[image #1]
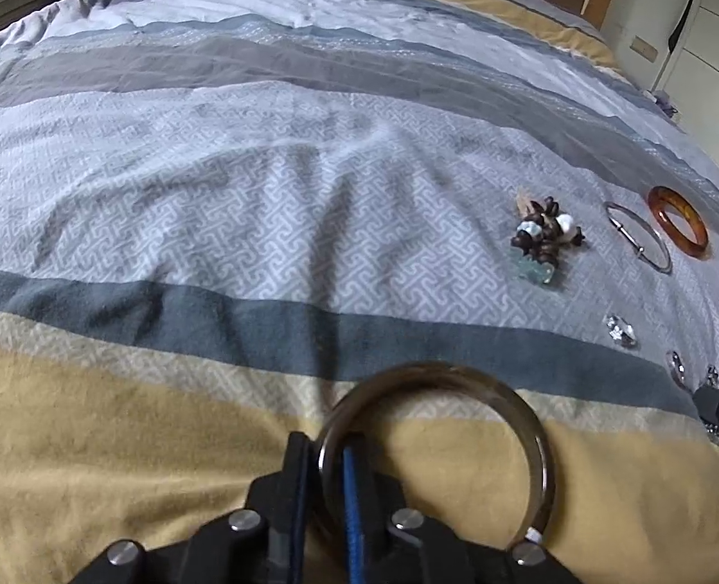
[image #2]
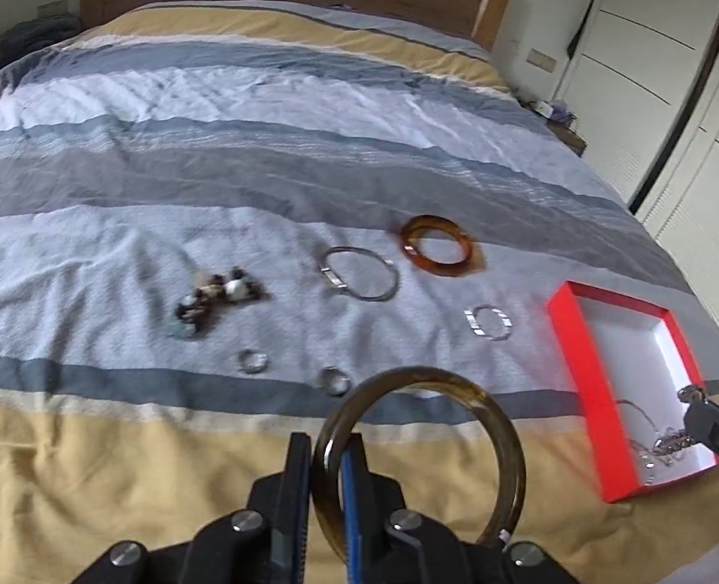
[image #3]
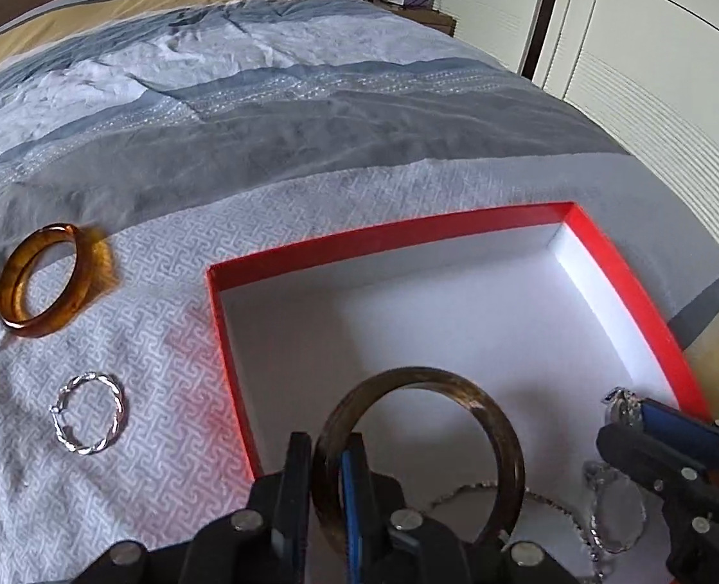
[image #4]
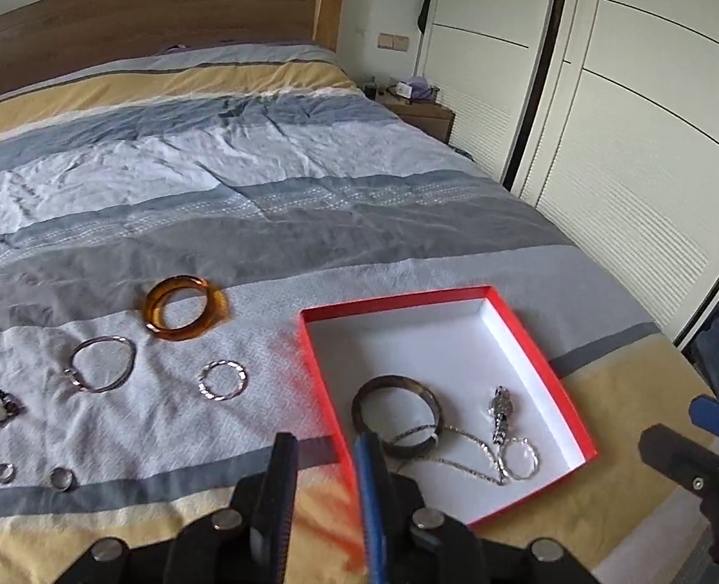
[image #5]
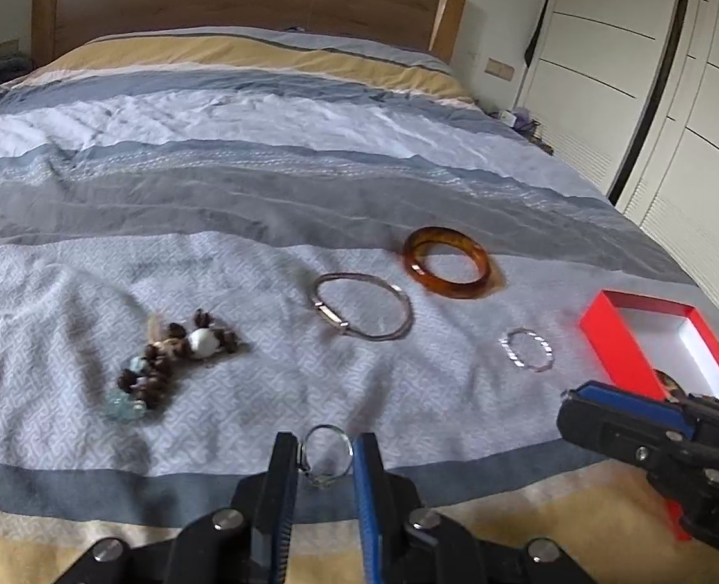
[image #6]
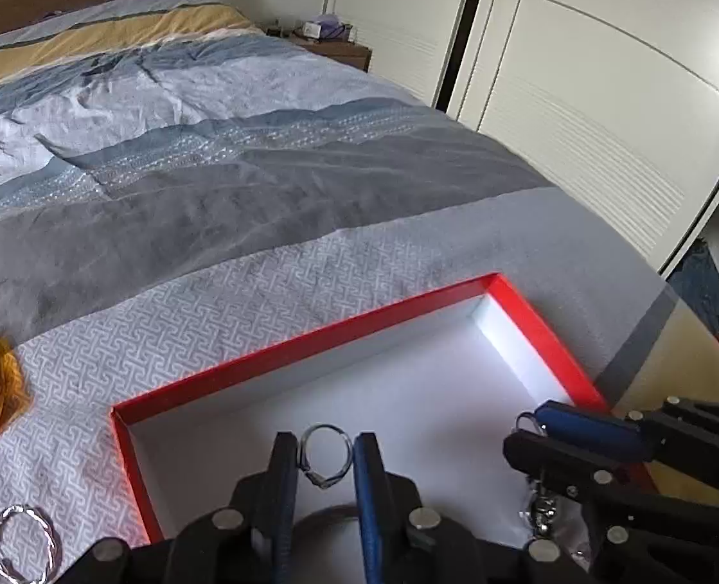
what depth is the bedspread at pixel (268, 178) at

30.4 centimeters.

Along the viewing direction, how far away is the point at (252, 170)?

31.3 centimeters.

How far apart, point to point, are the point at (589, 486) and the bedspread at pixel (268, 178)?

29.4 centimeters.

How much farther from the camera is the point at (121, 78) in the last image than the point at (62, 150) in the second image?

13.1 centimeters.

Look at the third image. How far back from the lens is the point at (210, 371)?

15.6 centimeters.

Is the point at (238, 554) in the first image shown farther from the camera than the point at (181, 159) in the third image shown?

No.

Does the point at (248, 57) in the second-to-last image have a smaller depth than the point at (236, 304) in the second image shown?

No.

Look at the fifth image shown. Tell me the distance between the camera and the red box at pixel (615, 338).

25.7 centimeters.

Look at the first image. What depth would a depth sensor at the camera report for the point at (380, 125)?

21.6 centimeters.

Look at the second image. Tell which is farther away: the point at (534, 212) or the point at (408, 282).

The point at (534, 212).

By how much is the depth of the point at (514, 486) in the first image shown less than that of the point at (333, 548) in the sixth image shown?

3.1 centimeters.

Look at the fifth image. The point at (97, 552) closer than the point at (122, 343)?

Yes.

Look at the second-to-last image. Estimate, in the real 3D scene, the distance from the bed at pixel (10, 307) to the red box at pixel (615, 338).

42.4 centimeters.

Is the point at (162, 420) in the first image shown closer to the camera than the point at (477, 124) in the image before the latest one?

Yes.

